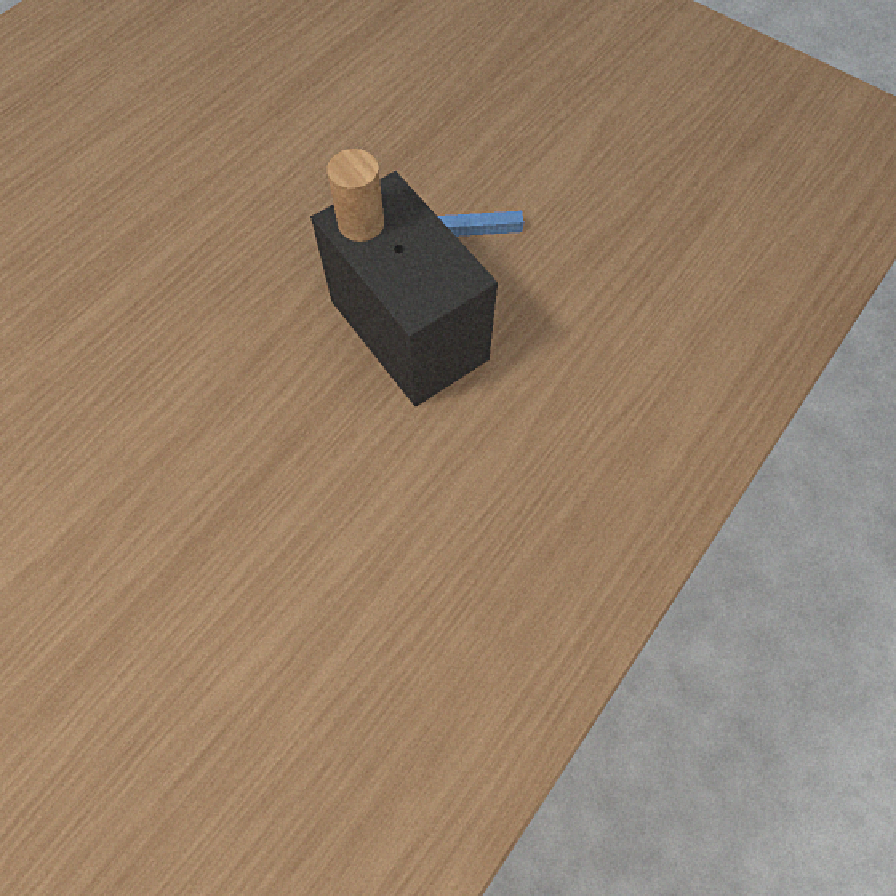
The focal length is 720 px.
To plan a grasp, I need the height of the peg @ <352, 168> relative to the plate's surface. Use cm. 3.8
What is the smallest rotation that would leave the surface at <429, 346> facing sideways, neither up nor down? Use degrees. 0
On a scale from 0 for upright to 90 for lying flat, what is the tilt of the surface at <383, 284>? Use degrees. 90
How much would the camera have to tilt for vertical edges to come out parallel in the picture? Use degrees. 66
